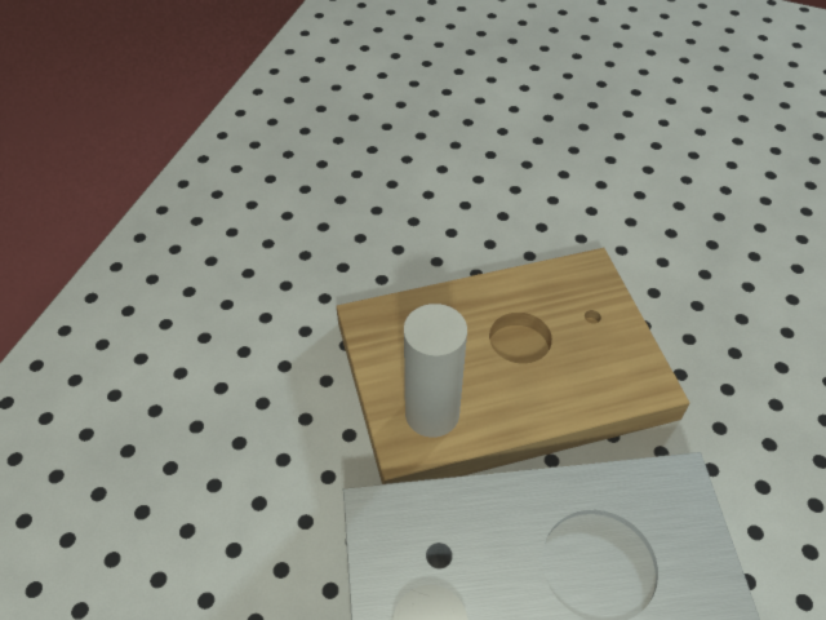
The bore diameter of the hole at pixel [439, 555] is 1 centimeter.
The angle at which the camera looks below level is 53 degrees.
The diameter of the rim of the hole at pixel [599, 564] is 4 centimeters.
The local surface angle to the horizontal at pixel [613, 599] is 0 degrees.
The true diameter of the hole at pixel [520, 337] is 3 centimeters.
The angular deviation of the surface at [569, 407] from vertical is 90 degrees.
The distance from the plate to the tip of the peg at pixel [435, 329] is 7 centimeters.
